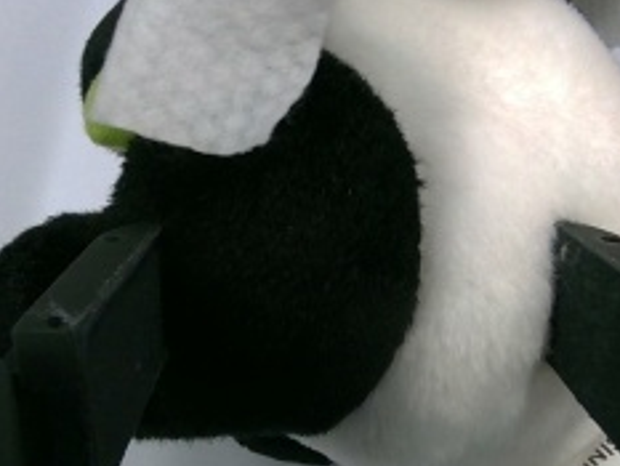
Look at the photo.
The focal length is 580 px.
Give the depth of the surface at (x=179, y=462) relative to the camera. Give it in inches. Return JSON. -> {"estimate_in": 8.4}
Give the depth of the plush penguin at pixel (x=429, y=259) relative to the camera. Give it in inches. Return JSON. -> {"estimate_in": 3.7}
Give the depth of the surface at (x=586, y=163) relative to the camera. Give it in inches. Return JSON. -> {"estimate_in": 3.7}
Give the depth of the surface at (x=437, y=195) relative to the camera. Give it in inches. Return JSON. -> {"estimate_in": 3.9}
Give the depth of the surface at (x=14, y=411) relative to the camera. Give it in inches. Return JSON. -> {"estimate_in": 2.3}
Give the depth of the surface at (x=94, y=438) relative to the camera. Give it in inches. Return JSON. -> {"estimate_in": 2.6}
